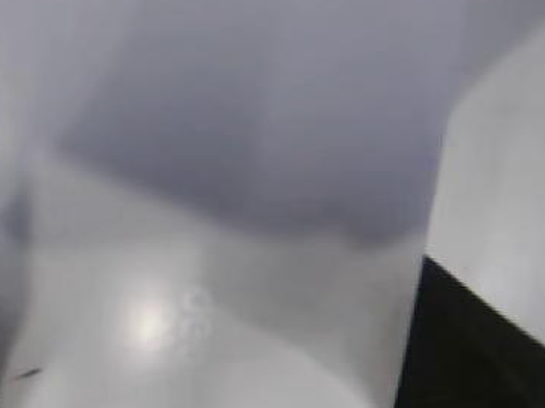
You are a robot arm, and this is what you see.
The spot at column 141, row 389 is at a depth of 11 cm.
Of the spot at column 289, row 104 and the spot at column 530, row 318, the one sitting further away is the spot at column 530, row 318.
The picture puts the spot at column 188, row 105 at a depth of 9 cm.
